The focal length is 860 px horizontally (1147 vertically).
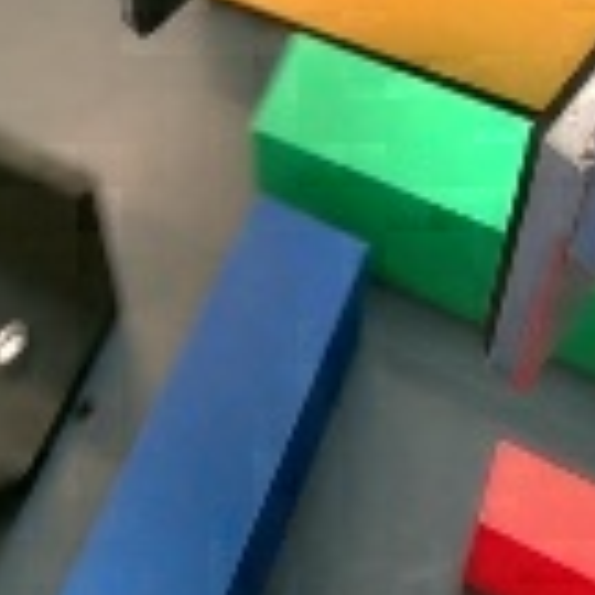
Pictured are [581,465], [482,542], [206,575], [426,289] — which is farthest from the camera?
[426,289]

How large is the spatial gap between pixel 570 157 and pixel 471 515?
159 mm

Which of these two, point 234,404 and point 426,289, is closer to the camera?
point 234,404

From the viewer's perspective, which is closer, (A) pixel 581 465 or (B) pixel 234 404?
(B) pixel 234 404

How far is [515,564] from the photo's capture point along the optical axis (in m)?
0.230

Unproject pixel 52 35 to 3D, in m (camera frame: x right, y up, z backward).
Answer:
(-0.101, 0.081, -0.352)

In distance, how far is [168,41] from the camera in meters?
0.350

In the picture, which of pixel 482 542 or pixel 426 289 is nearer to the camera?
pixel 482 542

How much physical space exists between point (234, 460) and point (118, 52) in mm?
172

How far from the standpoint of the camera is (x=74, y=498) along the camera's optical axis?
0.853 ft

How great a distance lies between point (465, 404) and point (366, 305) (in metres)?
0.042

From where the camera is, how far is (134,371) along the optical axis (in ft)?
0.919

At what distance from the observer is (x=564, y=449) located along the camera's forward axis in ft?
0.878

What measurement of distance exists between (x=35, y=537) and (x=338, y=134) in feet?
0.434

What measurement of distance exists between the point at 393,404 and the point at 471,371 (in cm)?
2.7

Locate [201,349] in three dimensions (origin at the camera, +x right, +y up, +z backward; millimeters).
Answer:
(-27, -11, -239)

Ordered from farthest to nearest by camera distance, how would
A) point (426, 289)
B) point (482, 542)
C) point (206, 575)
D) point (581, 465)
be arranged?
point (426, 289) > point (581, 465) > point (482, 542) > point (206, 575)

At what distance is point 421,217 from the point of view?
27.0 centimetres

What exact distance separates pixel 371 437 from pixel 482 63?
122 millimetres

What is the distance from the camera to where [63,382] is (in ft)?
0.893

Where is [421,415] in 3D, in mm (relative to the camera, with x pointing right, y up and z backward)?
(39, -28, -273)

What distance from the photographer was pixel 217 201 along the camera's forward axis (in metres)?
0.312

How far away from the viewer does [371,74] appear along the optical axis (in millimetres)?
288
